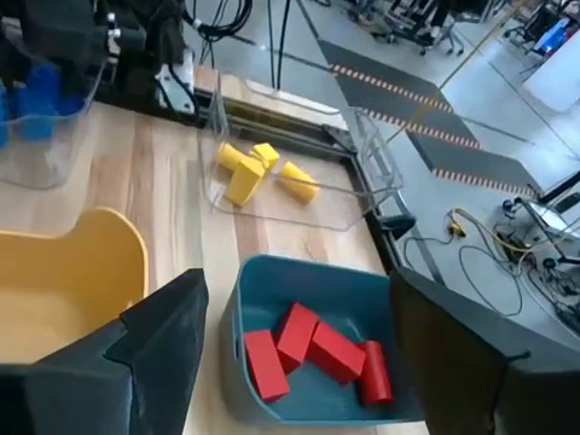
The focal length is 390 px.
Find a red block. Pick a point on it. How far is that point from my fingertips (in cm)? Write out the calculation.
Where the fingertips would meet: pixel (294, 288), depth ≈ 10.9 cm
Red block: pixel (266, 370), depth ≈ 35.2 cm
Ahead = object depth - fingertip depth = 35.2 - 10.9 = 24.3 cm
Right of the fingertips ≈ -0.2 cm
Down from the fingertips ≈ 11.5 cm
Total distance = √(ahead² + right² + down²) = √(24.3² + (-0.2)² + 11.5²) = 26.9 cm
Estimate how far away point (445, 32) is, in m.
4.672
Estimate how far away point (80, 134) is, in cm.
47.9
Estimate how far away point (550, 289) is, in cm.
243.7
